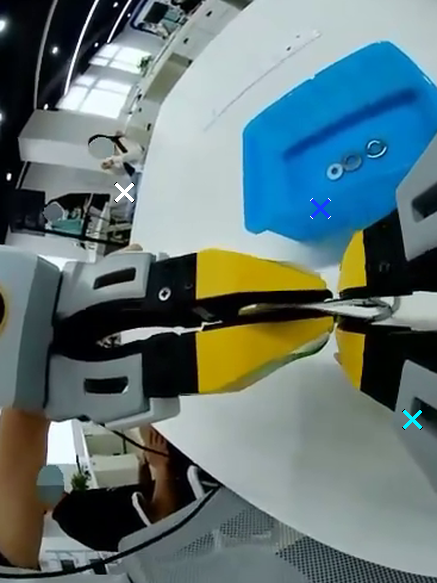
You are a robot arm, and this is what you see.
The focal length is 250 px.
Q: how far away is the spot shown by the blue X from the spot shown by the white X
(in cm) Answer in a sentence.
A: distance from the spot shown by the white X to the spot shown by the blue X is roughly 258.8 cm
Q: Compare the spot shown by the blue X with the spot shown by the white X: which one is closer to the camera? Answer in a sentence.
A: Out of the spot shown by the blue X and the spot shown by the white X, closest to the camera is the spot shown by the blue X.
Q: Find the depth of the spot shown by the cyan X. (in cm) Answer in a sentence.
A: In camera coordinates, the spot shown by the cyan X has a depth of 4.3 cm.
